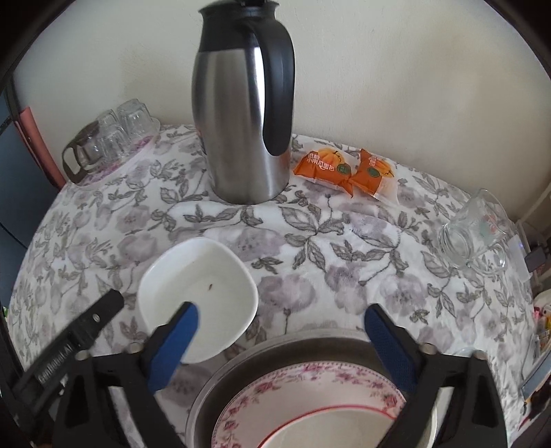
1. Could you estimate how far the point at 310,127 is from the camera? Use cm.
39.7
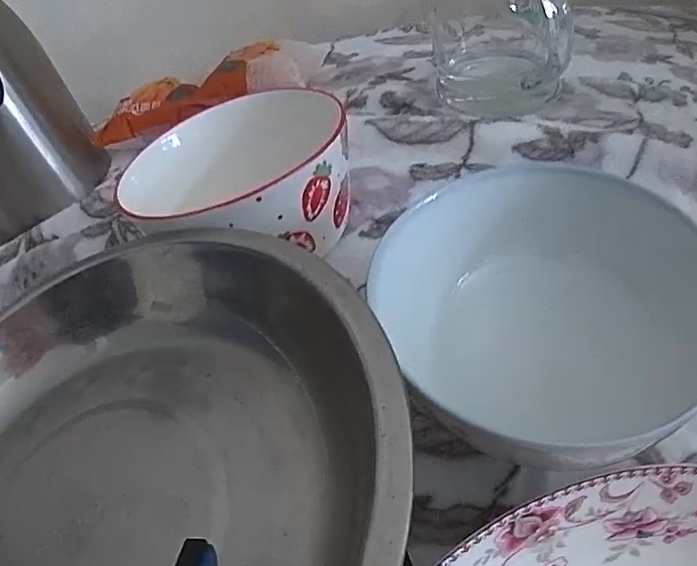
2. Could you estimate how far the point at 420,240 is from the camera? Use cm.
18.7
